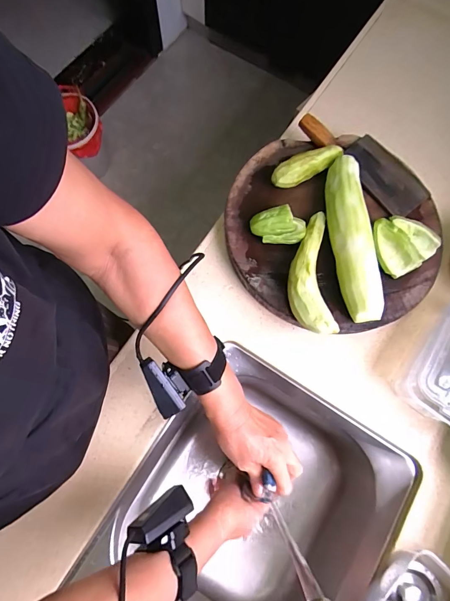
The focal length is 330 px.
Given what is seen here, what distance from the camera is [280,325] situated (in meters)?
0.568

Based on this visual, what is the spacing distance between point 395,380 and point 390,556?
0.803 feet

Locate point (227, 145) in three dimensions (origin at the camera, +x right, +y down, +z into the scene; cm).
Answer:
(1.0, -76.1, 162.8)

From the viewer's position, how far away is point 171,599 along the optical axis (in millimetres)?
326

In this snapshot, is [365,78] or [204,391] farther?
[365,78]

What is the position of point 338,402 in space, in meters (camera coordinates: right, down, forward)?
(0.183, 0.164, 0.534)

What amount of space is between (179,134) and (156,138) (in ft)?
0.392

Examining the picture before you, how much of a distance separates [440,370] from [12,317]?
20.79 inches

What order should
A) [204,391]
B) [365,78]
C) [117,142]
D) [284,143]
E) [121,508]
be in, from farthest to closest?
1. [117,142]
2. [365,78]
3. [284,143]
4. [121,508]
5. [204,391]

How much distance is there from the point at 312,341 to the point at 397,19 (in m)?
0.902

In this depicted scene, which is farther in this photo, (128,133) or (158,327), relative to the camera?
(128,133)

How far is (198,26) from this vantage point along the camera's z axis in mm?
1692

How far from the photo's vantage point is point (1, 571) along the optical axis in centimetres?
44.6

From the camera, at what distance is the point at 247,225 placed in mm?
566

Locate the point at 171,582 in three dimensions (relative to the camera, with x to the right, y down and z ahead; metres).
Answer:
(-0.053, 0.278, 0.327)

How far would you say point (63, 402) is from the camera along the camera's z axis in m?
0.363

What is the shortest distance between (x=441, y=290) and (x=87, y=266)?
1.952ft

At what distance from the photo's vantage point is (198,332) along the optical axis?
0.364 m

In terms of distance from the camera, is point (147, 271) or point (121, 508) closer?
point (147, 271)

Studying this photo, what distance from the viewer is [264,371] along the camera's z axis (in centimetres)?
56.8

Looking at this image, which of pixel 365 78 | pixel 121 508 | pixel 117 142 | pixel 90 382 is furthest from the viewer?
pixel 117 142

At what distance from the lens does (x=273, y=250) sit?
0.557 metres

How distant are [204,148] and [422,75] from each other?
0.985m
